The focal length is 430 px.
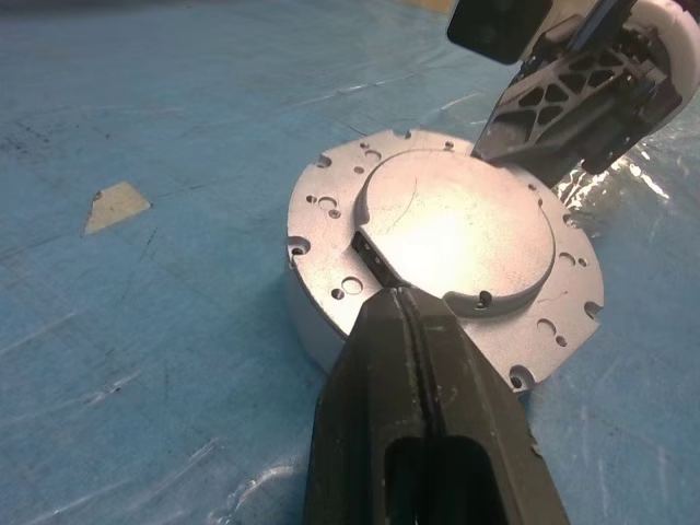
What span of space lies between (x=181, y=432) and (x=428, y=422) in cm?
8.3

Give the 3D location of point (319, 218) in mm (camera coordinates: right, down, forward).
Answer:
(-9, -14, 121)

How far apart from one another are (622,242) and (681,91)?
82 millimetres

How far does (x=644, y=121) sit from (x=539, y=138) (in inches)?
1.83

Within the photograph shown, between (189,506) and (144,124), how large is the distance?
21.3cm

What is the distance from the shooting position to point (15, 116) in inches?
9.21

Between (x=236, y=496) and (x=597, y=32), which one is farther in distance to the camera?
(x=597, y=32)

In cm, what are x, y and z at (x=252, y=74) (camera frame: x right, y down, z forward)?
(-7.6, -14.6, 32.5)

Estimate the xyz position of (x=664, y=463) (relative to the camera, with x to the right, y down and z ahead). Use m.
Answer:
(0.095, 0.060, 0.131)

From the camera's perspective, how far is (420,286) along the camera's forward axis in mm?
105

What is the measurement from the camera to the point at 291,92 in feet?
1.008

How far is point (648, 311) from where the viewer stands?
0.593ft

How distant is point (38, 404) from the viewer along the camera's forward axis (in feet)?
0.386

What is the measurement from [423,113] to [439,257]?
23.2 centimetres

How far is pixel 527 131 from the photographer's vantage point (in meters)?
0.156

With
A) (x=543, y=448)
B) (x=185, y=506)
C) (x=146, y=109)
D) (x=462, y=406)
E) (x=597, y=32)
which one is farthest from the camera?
(x=146, y=109)

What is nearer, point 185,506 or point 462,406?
point 462,406

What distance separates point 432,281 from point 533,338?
30mm

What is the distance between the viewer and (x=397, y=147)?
14.9 centimetres

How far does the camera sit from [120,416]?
11.8cm

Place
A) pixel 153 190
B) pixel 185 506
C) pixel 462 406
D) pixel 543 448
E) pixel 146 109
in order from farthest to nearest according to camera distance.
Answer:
pixel 146 109 > pixel 153 190 > pixel 543 448 > pixel 185 506 > pixel 462 406

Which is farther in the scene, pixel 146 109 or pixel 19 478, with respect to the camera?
pixel 146 109

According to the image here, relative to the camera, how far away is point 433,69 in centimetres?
40.1
